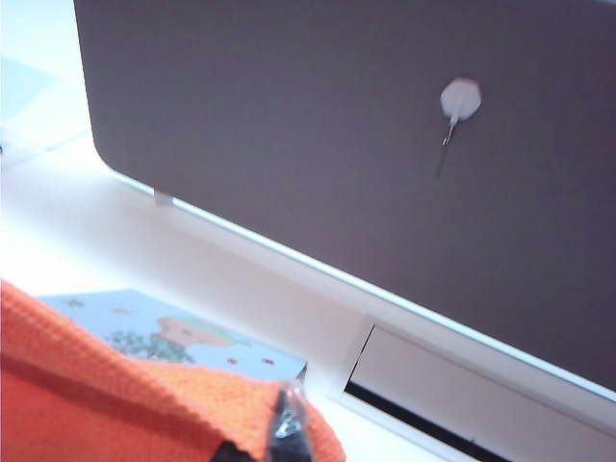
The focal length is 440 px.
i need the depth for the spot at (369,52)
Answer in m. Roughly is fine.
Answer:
about 0.36 metres
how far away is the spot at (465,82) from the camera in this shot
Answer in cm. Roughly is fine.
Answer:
about 34 centimetres
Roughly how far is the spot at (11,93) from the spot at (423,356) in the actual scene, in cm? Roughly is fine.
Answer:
about 77 centimetres
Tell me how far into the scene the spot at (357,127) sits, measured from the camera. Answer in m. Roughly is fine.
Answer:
about 0.40 metres
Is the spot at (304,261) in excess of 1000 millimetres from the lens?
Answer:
no
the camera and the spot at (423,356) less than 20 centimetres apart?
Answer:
no
